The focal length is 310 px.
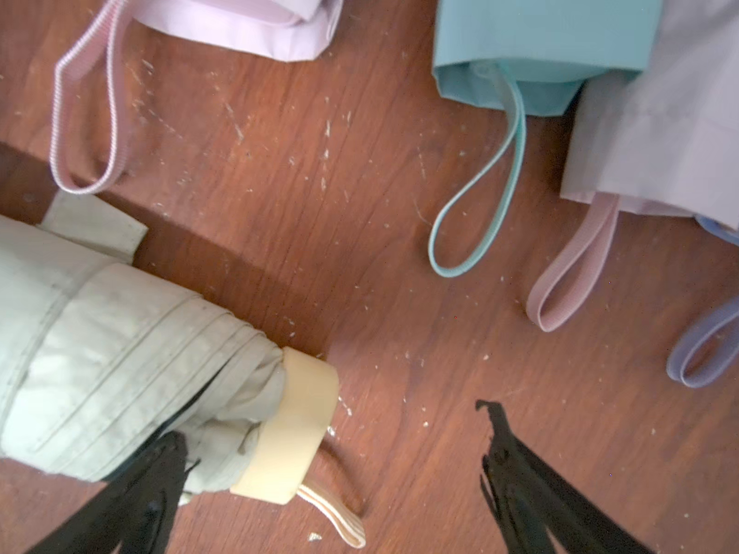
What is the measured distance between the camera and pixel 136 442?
0.09 metres

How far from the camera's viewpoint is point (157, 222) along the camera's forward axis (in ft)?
0.35

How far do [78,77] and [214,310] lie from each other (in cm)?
8.0

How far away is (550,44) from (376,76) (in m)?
0.06

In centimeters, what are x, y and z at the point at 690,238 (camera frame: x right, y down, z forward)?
(15.8, -1.8, 16.8)

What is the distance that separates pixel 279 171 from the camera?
115 mm

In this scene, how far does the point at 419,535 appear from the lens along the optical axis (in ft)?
0.56

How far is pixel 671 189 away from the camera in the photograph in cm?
11.0

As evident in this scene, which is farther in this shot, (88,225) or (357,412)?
(357,412)

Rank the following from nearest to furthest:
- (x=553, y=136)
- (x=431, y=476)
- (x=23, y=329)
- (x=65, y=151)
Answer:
(x=23, y=329)
(x=65, y=151)
(x=553, y=136)
(x=431, y=476)

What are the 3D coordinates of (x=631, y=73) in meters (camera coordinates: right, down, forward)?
(0.086, -0.063, 0.110)

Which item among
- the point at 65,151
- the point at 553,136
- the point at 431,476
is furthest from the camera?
the point at 431,476

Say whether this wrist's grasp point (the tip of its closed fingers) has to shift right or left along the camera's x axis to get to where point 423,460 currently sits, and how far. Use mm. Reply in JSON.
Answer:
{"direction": "right", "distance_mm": 34}

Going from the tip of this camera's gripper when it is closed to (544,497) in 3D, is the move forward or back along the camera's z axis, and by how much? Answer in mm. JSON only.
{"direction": "back", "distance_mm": 19}

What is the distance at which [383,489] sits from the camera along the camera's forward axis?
0.16 meters

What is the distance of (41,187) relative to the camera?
97mm

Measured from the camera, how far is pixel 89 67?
0.09m

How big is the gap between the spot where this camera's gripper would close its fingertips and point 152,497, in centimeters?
5.3

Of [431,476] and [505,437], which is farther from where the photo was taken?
[431,476]

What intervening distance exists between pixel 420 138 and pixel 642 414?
0.19 metres

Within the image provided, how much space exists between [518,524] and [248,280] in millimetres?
111

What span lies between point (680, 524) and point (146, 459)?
0.31 metres

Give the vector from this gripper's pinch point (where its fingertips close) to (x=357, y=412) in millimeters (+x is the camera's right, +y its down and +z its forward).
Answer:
(2, 9, 50)

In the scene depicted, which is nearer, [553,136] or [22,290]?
[22,290]

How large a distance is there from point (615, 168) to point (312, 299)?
0.384 ft

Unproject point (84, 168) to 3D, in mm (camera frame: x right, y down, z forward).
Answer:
(-99, -35, 99)

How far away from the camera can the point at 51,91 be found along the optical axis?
3.62 inches
